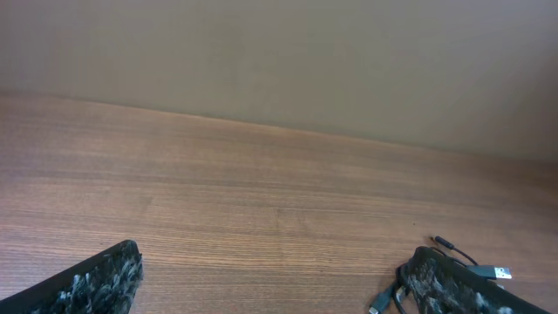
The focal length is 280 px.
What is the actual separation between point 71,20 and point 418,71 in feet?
2.249

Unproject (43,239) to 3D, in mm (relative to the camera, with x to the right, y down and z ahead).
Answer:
(-234, 81, 278)

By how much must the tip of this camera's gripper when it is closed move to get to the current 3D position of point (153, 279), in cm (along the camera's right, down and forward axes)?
(-11.8, 8.1, 16.9)

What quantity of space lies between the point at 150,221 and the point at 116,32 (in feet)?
1.278

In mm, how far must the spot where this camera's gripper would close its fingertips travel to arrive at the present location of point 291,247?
250

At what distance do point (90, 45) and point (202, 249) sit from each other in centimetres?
46.3

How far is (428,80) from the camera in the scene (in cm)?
62.9

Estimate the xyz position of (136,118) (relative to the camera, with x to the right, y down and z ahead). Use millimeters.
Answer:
(-273, -76, 538)

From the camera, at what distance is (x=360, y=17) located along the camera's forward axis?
54.7 centimetres

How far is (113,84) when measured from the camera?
563mm

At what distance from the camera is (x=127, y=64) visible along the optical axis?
0.547 meters

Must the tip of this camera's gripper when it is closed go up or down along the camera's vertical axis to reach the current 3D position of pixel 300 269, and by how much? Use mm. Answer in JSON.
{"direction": "down", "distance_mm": 88}

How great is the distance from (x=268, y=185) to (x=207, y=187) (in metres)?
0.090

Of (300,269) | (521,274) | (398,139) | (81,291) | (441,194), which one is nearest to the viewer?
(81,291)

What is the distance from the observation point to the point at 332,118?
2.143ft

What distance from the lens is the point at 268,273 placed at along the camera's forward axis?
0.296m

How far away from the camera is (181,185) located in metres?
0.392

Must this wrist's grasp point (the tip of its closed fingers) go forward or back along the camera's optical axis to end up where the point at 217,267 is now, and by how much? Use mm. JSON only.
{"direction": "forward", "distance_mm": 195}

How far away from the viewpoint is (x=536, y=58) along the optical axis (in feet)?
2.068

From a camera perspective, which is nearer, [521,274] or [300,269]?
[300,269]

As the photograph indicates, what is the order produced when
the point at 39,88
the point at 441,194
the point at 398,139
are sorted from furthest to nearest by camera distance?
the point at 398,139 > the point at 39,88 > the point at 441,194

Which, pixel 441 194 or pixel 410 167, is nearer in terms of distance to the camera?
pixel 441 194

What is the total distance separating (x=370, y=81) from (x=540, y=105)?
45.9cm

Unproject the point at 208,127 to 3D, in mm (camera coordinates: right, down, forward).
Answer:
(-140, -60, 562)

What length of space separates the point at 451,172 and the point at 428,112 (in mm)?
154

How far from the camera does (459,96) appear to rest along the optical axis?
25.94 inches
